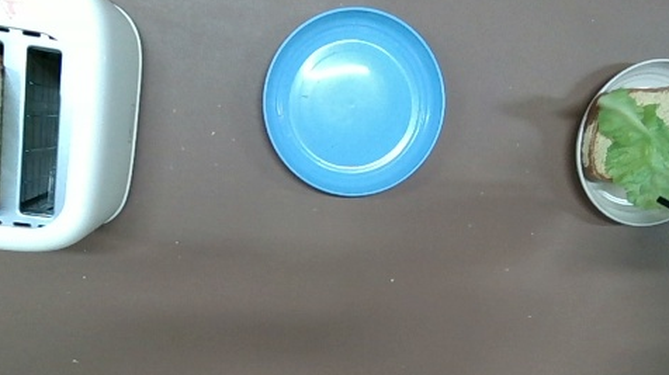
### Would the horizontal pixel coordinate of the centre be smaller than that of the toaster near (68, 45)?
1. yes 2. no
2. no

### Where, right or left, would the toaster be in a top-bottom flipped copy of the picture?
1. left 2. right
1. left

